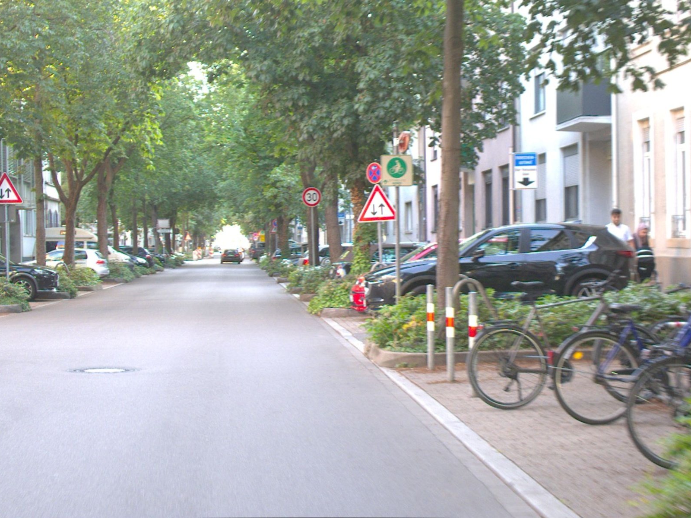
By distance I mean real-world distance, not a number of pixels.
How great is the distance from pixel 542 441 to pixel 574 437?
0.99 ft

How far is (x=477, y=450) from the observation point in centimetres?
1071

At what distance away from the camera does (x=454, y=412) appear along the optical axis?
1278 cm

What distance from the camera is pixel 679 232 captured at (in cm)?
2895

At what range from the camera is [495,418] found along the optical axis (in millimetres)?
12348

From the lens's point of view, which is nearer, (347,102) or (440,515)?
(440,515)

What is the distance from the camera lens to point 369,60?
31.9 meters

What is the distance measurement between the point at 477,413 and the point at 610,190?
77.0 feet

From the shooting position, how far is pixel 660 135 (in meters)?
30.7

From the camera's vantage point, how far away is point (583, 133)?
36.8 m

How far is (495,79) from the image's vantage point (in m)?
33.8

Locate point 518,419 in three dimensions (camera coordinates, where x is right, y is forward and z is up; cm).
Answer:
(143, 1227, -132)

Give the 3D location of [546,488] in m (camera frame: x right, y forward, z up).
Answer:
(1.22, 9.00, -1.38)

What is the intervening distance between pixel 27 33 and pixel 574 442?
23.1 meters

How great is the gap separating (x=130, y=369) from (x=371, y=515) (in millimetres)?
8894

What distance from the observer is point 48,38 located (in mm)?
31572

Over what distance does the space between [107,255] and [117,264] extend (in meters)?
0.56

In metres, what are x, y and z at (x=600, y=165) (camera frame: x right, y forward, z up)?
(6.08, 35.38, 2.20)

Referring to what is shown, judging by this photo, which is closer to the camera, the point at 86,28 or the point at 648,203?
the point at 648,203

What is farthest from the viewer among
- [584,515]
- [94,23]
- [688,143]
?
[94,23]

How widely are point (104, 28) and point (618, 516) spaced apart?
27200mm

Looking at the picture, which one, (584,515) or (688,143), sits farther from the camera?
(688,143)

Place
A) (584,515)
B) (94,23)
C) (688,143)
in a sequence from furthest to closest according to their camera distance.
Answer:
1. (94,23)
2. (688,143)
3. (584,515)
